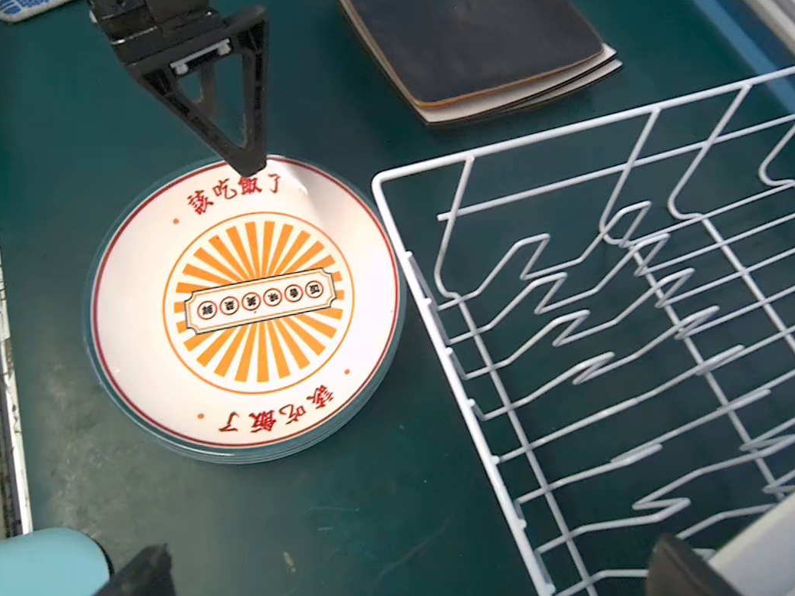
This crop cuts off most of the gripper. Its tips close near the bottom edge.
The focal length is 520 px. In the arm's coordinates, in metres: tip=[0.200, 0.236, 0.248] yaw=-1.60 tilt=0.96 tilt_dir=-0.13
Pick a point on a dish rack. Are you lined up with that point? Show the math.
Dish rack: pixel (638, 393)
Spot straight below the gripper: (336, 565)
Offset right in the picture ~ 0.210 m
Offset up in the picture ~ 0.101 m
Picture right, in the arm's axes = (cos(yaw), sin(yaw)) = (cos(-1.60), sin(-1.60)) = (-0.029, -1.000)
Picture up, in the arm's axes = (-sin(yaw), cos(yaw)) = (1.000, -0.029)
Move = offset right * picture right + offset up * picture up = 0.210 * (-0.029, -1.000) + 0.101 * (1.000, -0.029) = (0.095, -0.213) m
Goal = tip + move = (0.200, 0.236) + (0.095, -0.213) = (0.295, 0.023) m
Distance to move = sqrt(0.095**2 + (-0.213)**2) = 0.233 m
Lined up (within 0.02 m)? 0.233 >= 0.02, so no
